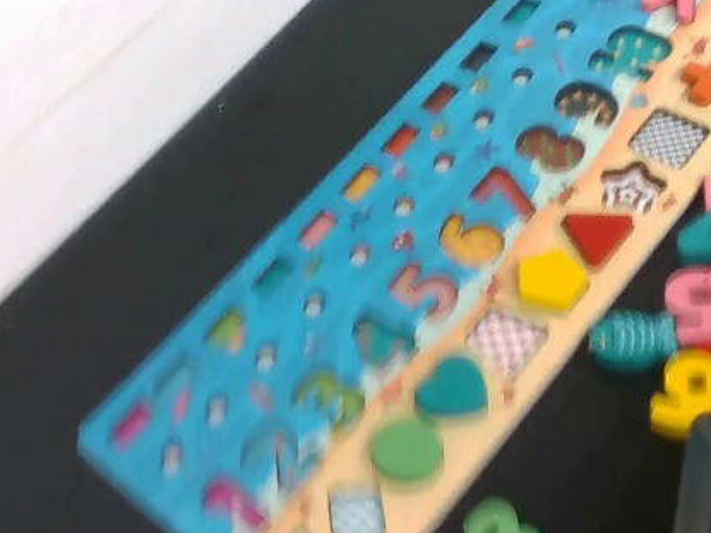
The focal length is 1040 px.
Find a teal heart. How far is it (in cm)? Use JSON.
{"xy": [453, 391], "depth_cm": 49.8}
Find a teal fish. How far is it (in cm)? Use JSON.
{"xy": [627, 341], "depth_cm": 49.1}
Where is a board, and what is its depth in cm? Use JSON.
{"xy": [297, 436], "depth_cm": 50.2}
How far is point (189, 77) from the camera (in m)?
0.657
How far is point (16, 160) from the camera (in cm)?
58.0
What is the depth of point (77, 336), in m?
0.567
